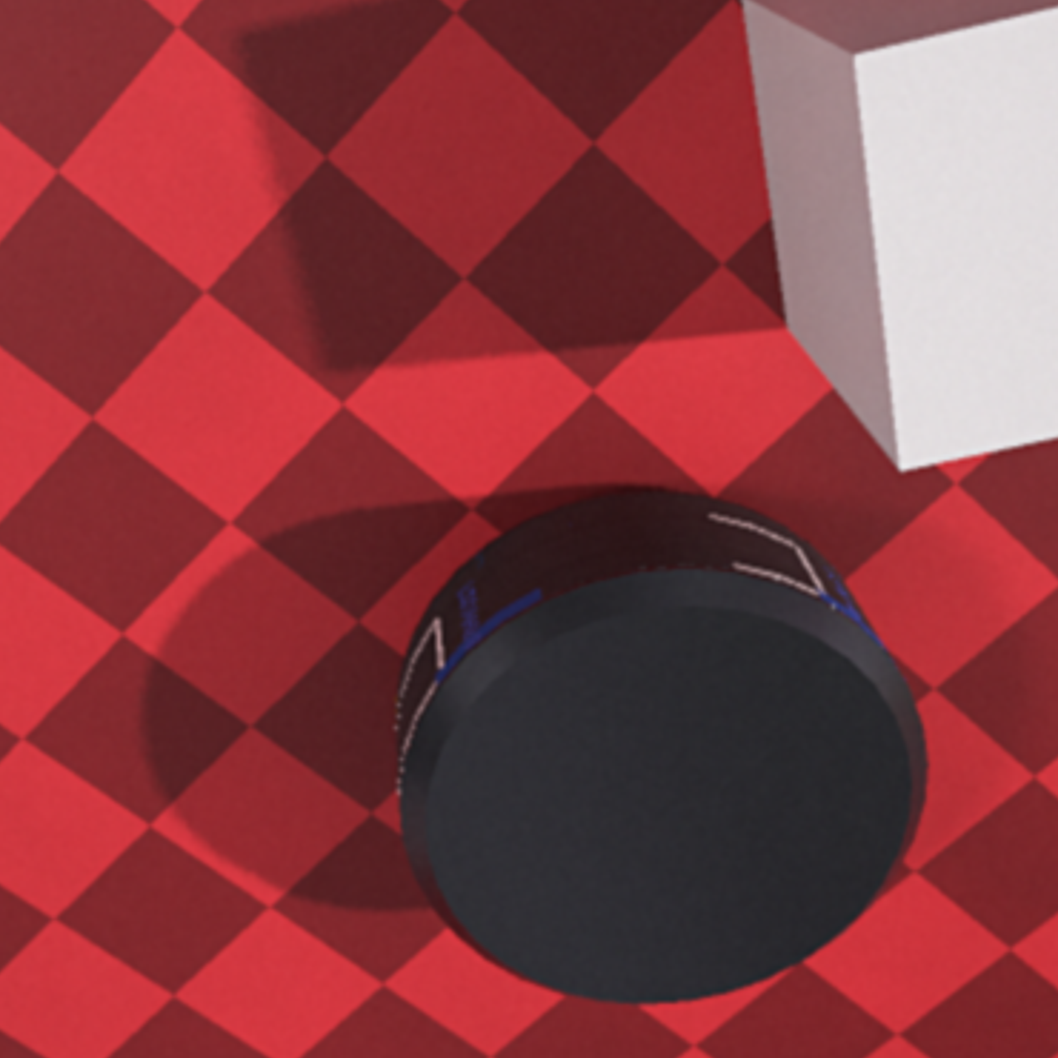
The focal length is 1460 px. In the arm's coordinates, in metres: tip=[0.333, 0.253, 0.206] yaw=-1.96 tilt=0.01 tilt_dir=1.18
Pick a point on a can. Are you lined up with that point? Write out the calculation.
Can: pixel (653, 750)
Going straight down, the gripper lands at: (425, 342)
Offset right in the picture ≈ 0.034 m
Offset up in the picture ≈ -0.054 m
Picture right, in the arm's axes = (cos(yaw), sin(yaw)) = (cos(-1.96), sin(-1.96)) = (-0.379, -0.925)
Picture up, in the arm's axes = (-sin(yaw), cos(yaw)) = (0.925, -0.379)
Move = offset right · picture right + offset up · picture up = 0.034 · (-0.379, -0.925) + (-0.054) · (0.925, -0.379) = (-0.063, -0.011) m
Target = tip + move = (0.333, 0.253) + (-0.063, -0.011) = (0.270, 0.242) m
Distance to move = √((-0.063)² + (-0.011)²) = 0.064 m
Lined up (within 0.02 m)? 0.064 ≥ 0.02, so no
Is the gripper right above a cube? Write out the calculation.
Cube: pixel (1047, 178)
Going straight down, the gripper lands at: (425, 342)
Offset right in the picture ≈ 0.071 m
Offset up in the picture ≈ 0.041 m
Picture right, in the arm's axes = (cos(yaw), sin(yaw)) = (cos(-1.96), sin(-1.96)) = (-0.379, -0.925)
Picture up, in the arm's axes = (-sin(yaw), cos(yaw)) = (0.925, -0.379)
Move = offset right · picture right + offset up · picture up = 0.071 · (-0.379, -0.925) + 0.041 · (0.925, -0.379) = (0.011, -0.081) m
Target = tip + move = (0.333, 0.253) + (0.011, -0.081) = (0.344, 0.172) m
Distance to move = √(0.011² + (-0.081)²) = 0.082 m
Lined up (within 0.02 m)? 0.082 ≥ 0.02, so no
